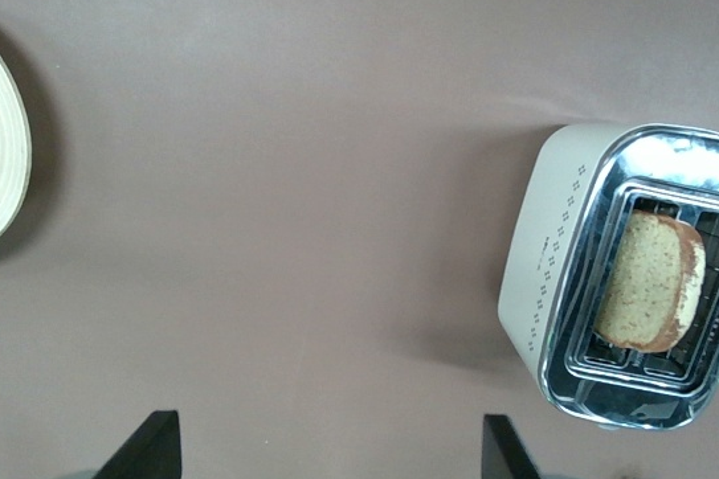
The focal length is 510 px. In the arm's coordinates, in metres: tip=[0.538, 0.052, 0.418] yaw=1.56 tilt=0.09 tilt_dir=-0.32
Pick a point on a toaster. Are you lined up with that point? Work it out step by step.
Toaster: pixel (544, 277)
Spot straight below the gripper: (366, 217)
Gap right in the picture ≈ 0.158 m
Gap up in the picture ≈ -0.032 m
Picture right, in the arm's axes = (cos(yaw), sin(yaw)) = (cos(1.56), sin(1.56)) = (0.011, 1.000)
Picture up, in the arm's axes = (-sin(yaw), cos(yaw)) = (-1.000, 0.011)
Move = gap right · picture right + gap up · picture up = 0.158 · (0.011, 1.000) + (-0.032) · (-1.000, 0.011) = (0.034, 0.158) m
New position = tip + move = (0.538, 0.052) + (0.034, 0.158) = (0.572, 0.210) m
Distance to move = √(0.034² + 0.158²) = 0.162 m
Lined up (within 0.02 m)? 0.162 ≥ 0.02, so no
